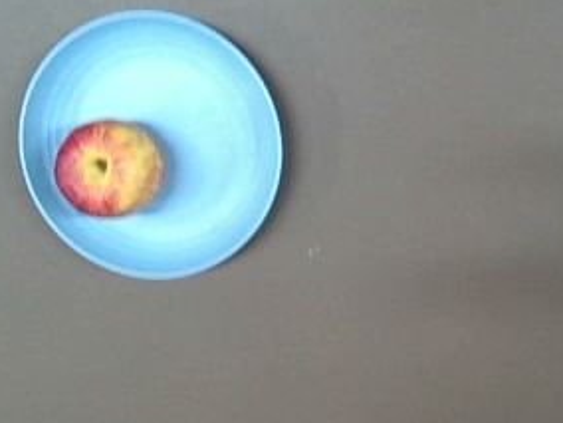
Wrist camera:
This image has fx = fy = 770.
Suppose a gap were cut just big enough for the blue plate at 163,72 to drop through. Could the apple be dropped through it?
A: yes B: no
A
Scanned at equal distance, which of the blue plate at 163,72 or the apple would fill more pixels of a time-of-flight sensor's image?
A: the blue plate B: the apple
A
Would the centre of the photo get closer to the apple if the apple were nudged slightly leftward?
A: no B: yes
A
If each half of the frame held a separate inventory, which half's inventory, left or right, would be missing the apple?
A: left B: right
B
